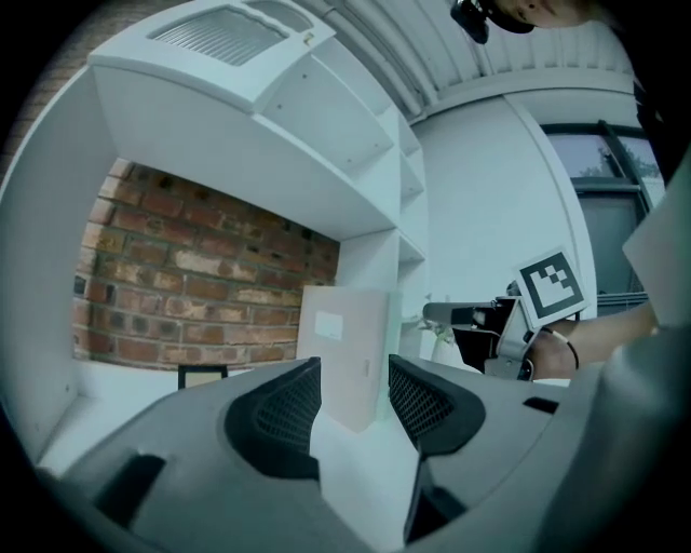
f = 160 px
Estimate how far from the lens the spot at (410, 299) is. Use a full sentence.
Relative to the camera, the spot at (410, 299) sits at a depth of 64.3 cm.
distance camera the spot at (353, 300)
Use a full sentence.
In camera coordinates, the spot at (353, 300) has a depth of 36.0 cm.
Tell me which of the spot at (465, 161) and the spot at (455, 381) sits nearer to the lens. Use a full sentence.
Weighing the spot at (465, 161) against the spot at (455, 381) for camera distance, the nearer is the spot at (455, 381).
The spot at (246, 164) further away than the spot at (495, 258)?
No
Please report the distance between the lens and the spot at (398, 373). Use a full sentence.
Relative to the camera, the spot at (398, 373) sits at a depth of 9.3 cm.
